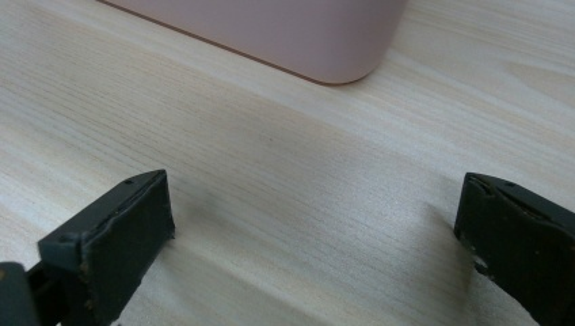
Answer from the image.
Input: how far away is the point at (539,212) from the camera in this shot
Output: ~0.062 m
Input: Of the two, the point at (361,309) and the point at (240,23), which one is farther back?
Output: The point at (240,23)
Input: What is the depth value of the point at (339,114)?
Output: ~0.118 m
Input: How far away does the point at (76,109) sit from the point where this was shot?
Output: ~0.120 m
Input: What's the camera's distance to the point at (417,178)?
Output: ~0.105 m
